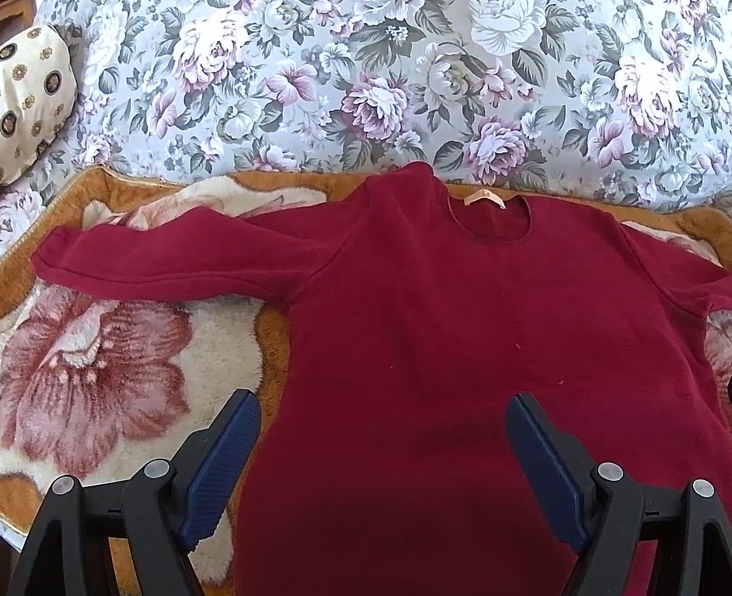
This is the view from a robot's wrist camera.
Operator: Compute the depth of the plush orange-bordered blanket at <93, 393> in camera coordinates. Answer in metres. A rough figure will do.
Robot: That's 0.22 m.
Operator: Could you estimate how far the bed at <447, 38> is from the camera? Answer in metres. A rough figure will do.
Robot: 0.34 m.
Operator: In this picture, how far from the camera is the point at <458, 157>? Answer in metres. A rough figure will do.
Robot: About 0.41 m from the camera.
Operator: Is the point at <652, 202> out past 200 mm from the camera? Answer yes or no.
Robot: Yes
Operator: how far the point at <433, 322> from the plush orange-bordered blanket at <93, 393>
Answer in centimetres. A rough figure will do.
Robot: roughly 27 cm
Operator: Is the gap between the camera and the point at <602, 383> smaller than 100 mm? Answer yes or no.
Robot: No
